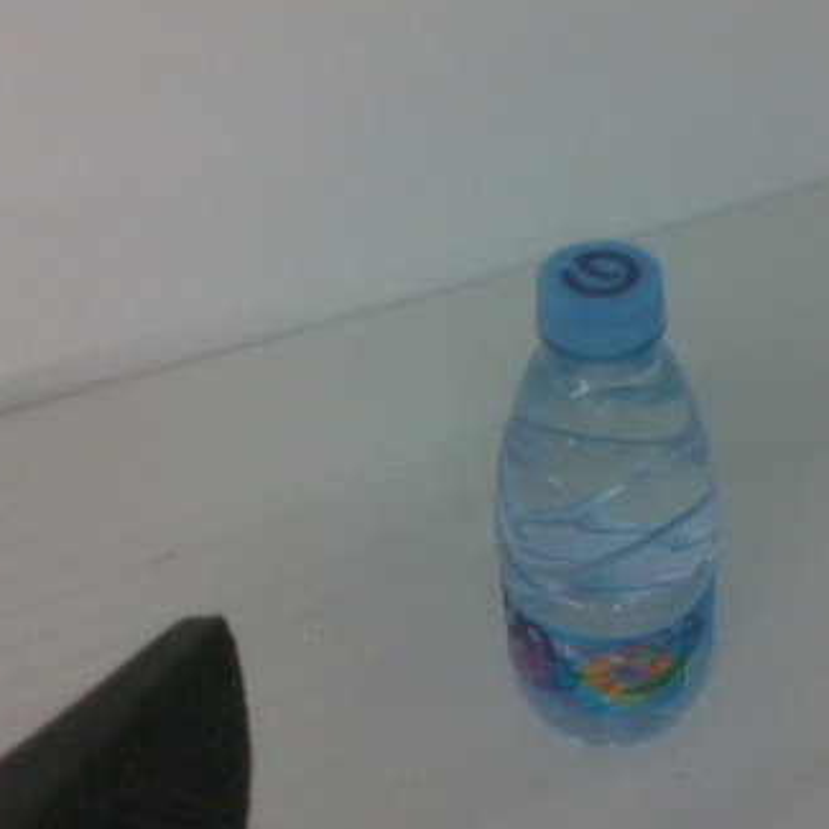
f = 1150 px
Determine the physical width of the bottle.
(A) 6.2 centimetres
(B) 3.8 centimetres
A
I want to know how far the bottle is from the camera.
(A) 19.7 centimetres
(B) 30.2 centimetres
B
